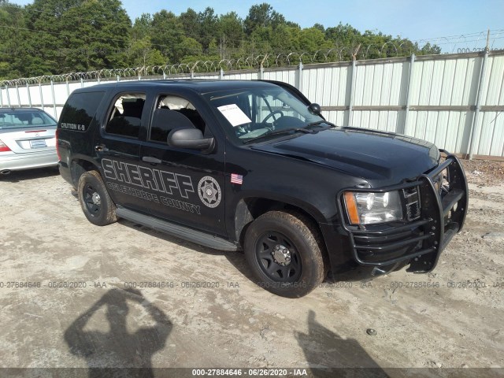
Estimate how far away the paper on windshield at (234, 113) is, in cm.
361.9
